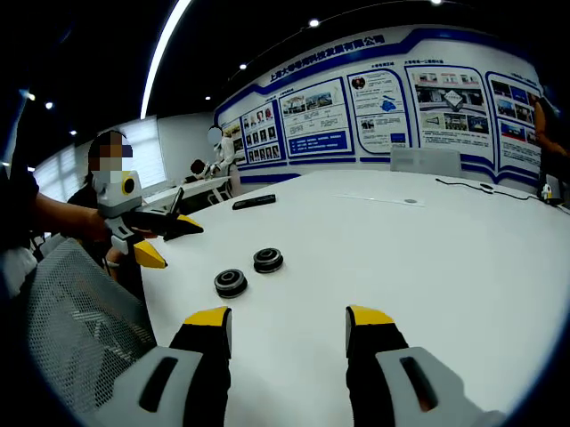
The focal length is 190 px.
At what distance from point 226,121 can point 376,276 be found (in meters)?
4.560

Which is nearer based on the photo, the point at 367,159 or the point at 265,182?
the point at 367,159

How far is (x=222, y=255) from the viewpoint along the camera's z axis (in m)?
0.334

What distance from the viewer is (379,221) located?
1.213ft

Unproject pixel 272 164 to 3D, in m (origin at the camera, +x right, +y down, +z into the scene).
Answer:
(-0.302, -1.032, 3.336)

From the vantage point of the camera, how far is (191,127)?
3.825 meters

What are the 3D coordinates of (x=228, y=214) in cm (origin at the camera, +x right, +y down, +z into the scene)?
(-19.6, -1.8, 59.4)

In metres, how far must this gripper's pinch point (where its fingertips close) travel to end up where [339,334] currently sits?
0.067

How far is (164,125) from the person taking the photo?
3.317 m

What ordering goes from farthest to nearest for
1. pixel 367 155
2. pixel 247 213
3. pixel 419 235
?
pixel 367 155 > pixel 247 213 > pixel 419 235

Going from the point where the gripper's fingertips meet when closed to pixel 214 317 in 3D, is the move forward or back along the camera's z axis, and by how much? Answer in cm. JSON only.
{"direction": "back", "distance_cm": 3.9}

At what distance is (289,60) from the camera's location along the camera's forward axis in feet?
7.011

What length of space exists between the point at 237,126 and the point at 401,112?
3.225m

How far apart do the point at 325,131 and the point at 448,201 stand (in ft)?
7.509

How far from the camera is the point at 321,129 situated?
238.6 cm

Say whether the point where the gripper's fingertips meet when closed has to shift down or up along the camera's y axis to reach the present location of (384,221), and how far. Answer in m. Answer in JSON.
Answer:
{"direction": "up", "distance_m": 0.060}

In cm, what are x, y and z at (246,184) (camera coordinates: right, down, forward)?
(-94.8, -80.4, 409.7)

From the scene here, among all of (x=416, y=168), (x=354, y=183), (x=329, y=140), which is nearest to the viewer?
(x=354, y=183)

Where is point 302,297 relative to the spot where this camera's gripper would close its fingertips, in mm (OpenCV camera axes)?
(12, 29, 82)

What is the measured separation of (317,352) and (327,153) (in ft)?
8.680

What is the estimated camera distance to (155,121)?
313.6 cm

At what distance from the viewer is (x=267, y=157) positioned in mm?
3340

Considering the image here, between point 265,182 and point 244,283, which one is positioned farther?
point 265,182

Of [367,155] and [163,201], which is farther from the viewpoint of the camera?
[367,155]

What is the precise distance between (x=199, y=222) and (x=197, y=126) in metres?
4.571

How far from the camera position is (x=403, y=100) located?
58.00 inches

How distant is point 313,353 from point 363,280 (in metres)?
0.115
